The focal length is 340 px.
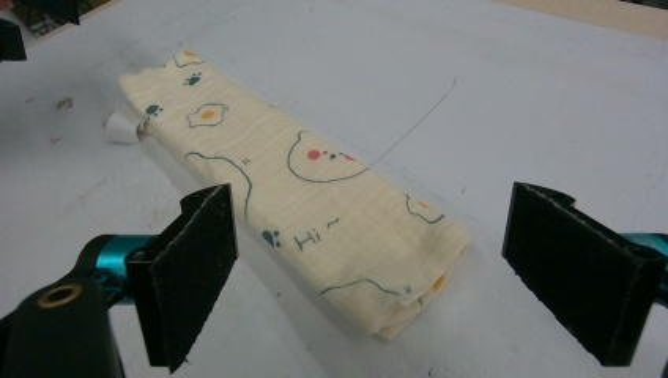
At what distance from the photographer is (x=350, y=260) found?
160 mm

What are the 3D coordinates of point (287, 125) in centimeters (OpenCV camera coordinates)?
(-3.0, -4.2, 22.7)

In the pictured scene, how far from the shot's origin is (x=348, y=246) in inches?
6.59

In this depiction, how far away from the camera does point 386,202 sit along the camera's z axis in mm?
181

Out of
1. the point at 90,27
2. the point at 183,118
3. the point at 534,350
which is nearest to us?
the point at 534,350

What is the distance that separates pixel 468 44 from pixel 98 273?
0.295 m

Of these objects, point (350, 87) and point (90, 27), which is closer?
point (350, 87)

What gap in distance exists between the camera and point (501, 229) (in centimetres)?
18.1

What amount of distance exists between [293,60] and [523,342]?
270mm

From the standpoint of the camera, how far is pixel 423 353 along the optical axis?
153 millimetres

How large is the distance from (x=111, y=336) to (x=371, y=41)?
0.304 m

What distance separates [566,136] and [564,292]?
16.9 cm

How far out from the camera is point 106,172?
264mm

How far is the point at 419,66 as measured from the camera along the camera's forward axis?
0.894 feet

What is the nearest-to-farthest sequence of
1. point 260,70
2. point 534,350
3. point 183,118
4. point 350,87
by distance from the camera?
1. point 534,350
2. point 183,118
3. point 350,87
4. point 260,70

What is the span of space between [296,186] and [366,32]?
0.193 meters

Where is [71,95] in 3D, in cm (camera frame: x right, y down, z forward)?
(-26.5, -9.4, 34.4)

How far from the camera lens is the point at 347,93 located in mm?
269

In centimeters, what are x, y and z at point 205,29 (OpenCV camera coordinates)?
(-14.1, -17.6, 37.5)

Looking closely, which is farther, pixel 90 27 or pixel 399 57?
pixel 90 27

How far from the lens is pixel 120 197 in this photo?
245 mm

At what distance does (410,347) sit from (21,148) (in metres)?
0.364

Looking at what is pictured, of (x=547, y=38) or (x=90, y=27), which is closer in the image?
(x=547, y=38)
